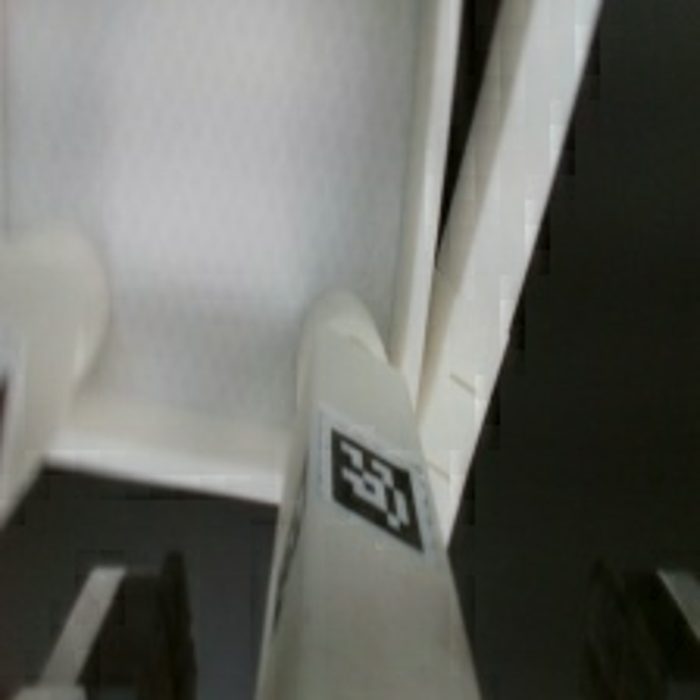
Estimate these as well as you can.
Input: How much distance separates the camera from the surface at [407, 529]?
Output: approx. 10.2 cm
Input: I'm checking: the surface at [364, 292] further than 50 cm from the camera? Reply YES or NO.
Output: NO
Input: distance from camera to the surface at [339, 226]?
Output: approx. 18.7 cm
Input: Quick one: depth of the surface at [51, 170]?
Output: approx. 17.3 cm
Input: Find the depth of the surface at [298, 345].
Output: approx. 19.1 cm
